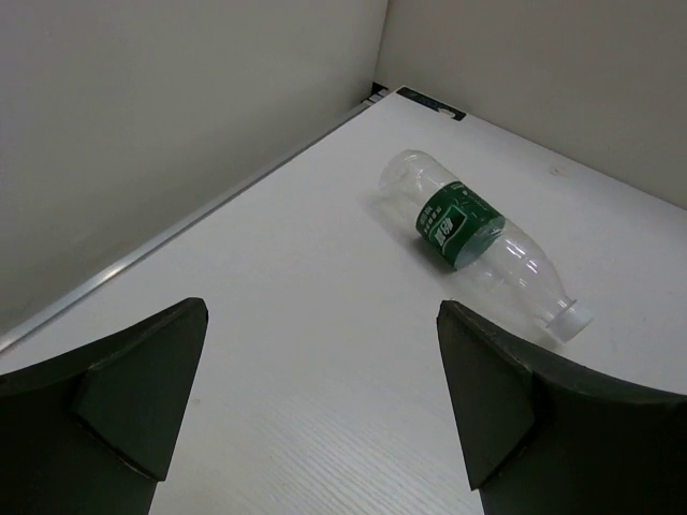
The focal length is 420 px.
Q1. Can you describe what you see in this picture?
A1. A clear plastic bottle with a green label and a white cap lies on its side on a white surface bordered by plain grey panels, with two dark gripper fingers in the foreground.

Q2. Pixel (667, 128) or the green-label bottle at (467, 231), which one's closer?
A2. green-label bottle at (467, 231)

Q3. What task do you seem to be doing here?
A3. Reaching to pick up a plastic bottle

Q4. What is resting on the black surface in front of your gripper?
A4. The surface is white, not black; a bottle lies on it.

